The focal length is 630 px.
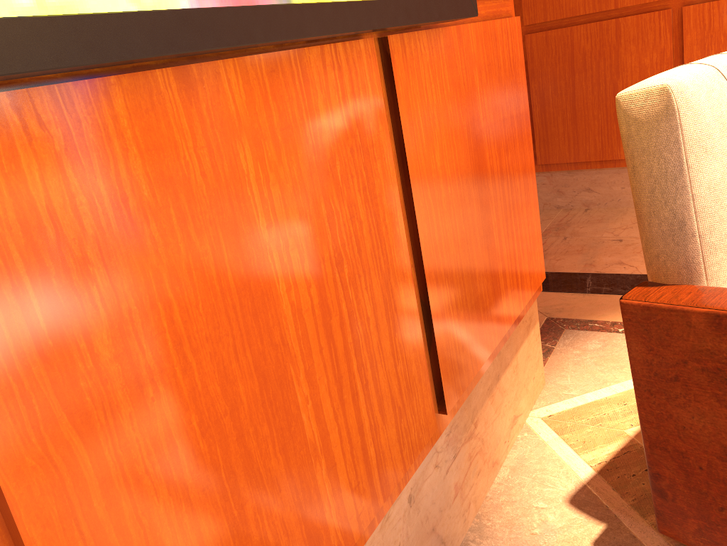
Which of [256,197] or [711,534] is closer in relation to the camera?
[256,197]

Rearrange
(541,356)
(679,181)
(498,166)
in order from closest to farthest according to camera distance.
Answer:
(679,181) → (498,166) → (541,356)

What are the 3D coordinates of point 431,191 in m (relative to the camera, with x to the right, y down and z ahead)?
(0.13, -0.11, 1.22)

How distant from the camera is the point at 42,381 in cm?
56

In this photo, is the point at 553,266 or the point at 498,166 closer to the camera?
the point at 498,166

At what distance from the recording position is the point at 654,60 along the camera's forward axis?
328 cm

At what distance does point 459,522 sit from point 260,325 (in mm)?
899

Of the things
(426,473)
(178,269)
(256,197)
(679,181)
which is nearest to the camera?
(178,269)

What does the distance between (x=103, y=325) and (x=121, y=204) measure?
0.12 m

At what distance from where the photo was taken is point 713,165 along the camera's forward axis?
116 centimetres

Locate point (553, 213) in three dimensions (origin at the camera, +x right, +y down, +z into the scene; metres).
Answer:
(1.14, -0.21, 3.78)

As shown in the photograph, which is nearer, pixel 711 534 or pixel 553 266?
pixel 711 534

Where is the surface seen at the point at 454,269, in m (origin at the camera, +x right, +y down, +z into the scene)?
(0.19, 0.05, 1.32)

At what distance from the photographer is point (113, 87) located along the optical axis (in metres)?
0.62

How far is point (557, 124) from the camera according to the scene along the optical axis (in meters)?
3.64

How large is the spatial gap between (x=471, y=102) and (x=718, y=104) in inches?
18.9

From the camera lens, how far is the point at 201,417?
0.72m

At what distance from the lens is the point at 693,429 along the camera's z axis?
118 cm

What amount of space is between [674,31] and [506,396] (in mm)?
2440

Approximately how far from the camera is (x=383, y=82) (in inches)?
43.6

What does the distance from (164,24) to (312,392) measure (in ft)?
1.75

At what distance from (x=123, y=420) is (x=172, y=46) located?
369 mm

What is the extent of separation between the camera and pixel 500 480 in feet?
5.34
